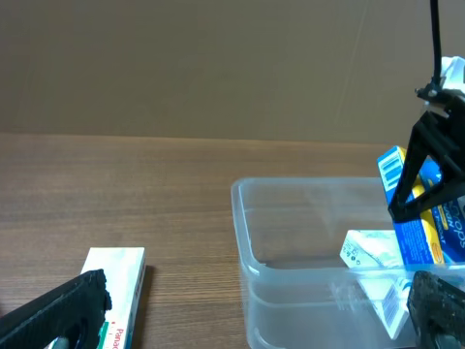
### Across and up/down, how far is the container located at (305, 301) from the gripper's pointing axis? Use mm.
right by 30, down by 92

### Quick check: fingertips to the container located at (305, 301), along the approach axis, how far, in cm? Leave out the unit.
7.7

